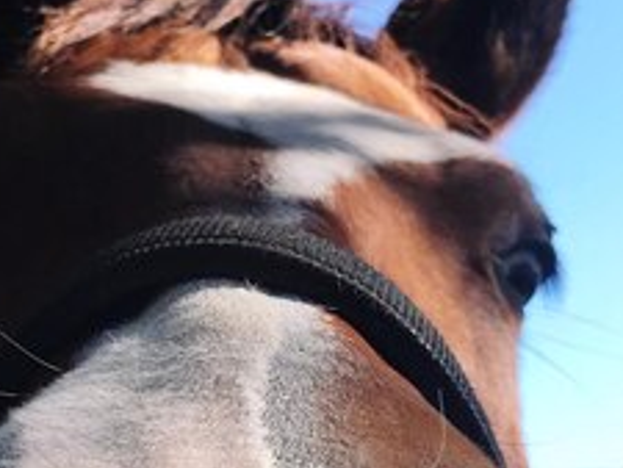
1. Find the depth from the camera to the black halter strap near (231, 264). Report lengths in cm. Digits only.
55.9
